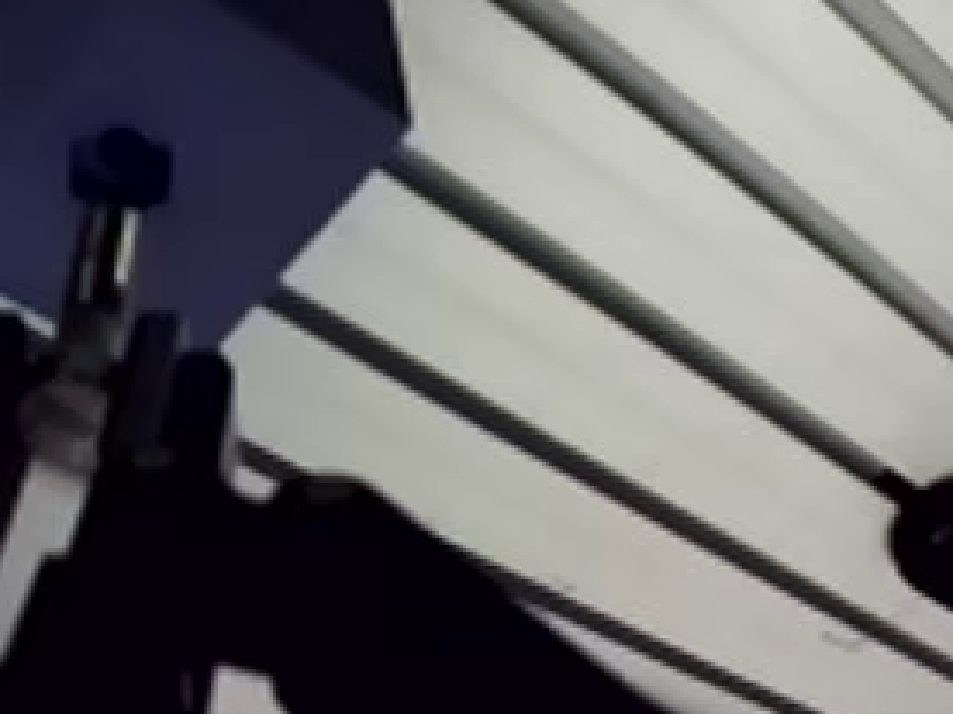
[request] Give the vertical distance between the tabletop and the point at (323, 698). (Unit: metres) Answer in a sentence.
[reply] Its height is 0.193 m.
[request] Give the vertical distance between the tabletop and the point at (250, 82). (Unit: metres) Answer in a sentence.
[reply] It's 0.071 m up.
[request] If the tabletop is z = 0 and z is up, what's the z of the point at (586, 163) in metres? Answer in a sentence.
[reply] It's 0.000 m up.
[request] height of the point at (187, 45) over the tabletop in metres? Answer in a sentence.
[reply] Its height is 0.071 m.
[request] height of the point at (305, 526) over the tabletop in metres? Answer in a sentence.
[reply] Its height is 0.184 m.
